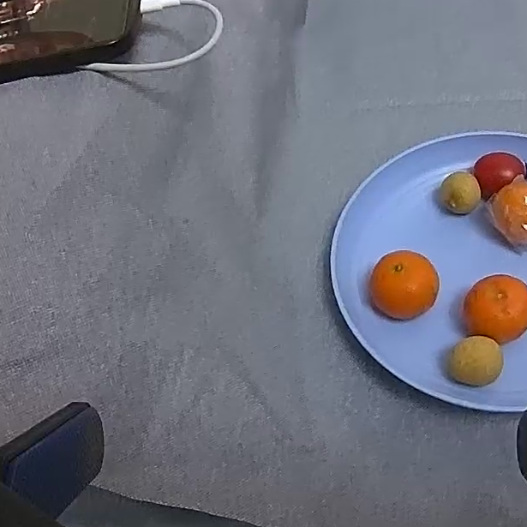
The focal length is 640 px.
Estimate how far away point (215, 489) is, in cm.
25.8
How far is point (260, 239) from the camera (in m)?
0.38
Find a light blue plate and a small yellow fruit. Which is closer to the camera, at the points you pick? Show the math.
Light blue plate: pixel (392, 211), depth ≈ 40.6 cm
Small yellow fruit: pixel (477, 357), depth ≈ 32.4 cm
Compare the depths: 32.4 < 40.6
Closer to the camera: small yellow fruit
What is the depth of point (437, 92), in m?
0.49
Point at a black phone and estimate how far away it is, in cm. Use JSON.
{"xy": [58, 28], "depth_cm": 31.6}
